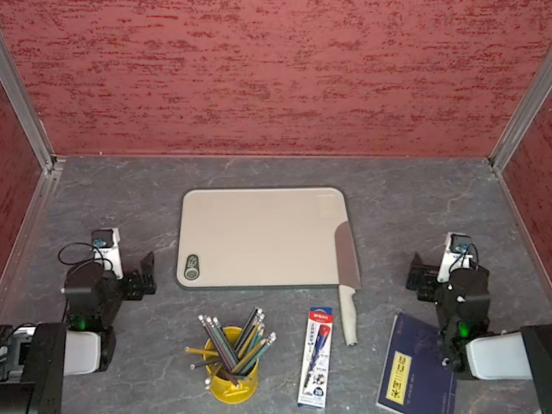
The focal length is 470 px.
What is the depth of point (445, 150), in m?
1.266
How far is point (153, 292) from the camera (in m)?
0.885
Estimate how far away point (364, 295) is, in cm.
99.1
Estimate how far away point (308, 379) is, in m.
0.861
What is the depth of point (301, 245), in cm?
105.1
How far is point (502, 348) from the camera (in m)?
0.620
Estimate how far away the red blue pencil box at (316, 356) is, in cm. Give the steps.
Edges: (310, 407), (321, 306)
Real size ≈ 19.2 cm
Apparent size = √((321 - 310)² + (407 - 306)²) = 102 px
Distance = focal length × real size / apparent size = 470 × 19.2 / 102 = 88.5 cm
